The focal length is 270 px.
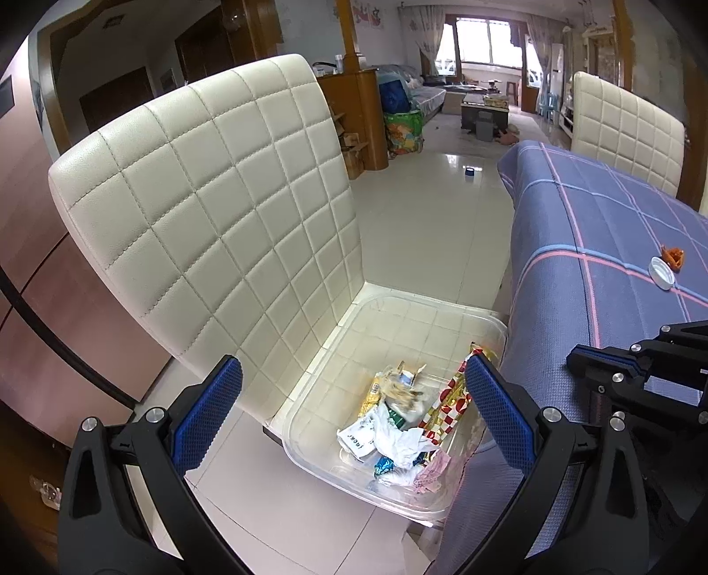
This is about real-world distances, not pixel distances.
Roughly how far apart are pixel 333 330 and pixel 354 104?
1.934 m

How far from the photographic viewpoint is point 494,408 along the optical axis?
80 millimetres

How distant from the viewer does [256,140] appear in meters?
0.292

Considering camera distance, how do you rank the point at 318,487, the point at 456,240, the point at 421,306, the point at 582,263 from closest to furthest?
the point at 582,263 < the point at 421,306 < the point at 318,487 < the point at 456,240

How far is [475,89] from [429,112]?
1.515 meters

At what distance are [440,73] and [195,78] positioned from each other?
4.652 meters

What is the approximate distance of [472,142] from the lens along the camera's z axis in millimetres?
2509

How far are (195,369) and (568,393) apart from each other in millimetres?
360

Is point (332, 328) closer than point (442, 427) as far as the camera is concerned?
No

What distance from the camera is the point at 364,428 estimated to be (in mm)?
360

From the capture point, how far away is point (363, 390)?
0.462 meters

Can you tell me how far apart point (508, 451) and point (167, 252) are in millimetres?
298

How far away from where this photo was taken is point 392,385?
400 mm

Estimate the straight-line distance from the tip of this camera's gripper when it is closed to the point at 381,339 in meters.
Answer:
0.408

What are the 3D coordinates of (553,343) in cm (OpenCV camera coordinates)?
(14.2, 4.1, 15.2)

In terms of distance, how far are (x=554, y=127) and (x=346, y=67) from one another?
387.7 centimetres

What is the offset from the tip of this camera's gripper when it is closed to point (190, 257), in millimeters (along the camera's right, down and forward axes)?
(-171, -64, 120)

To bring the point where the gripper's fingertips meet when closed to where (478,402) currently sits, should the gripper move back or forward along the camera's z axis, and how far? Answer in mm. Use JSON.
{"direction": "back", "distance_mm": 37}

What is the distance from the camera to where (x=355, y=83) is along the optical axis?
1.663 meters

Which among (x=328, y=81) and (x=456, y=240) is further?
(x=328, y=81)

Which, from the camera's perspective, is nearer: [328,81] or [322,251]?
[322,251]

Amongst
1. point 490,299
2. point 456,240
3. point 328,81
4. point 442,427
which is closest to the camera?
point 442,427

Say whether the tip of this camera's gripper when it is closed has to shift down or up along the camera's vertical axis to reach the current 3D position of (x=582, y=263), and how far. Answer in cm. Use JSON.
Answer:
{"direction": "up", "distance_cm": 5.4}

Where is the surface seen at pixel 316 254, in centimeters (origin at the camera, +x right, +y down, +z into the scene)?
(-6.0, -4.8, 44.3)

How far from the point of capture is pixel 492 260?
1263 mm

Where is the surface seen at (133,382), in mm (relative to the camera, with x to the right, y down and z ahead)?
(-1030, 459, 909)

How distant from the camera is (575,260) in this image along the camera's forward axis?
7.50 inches
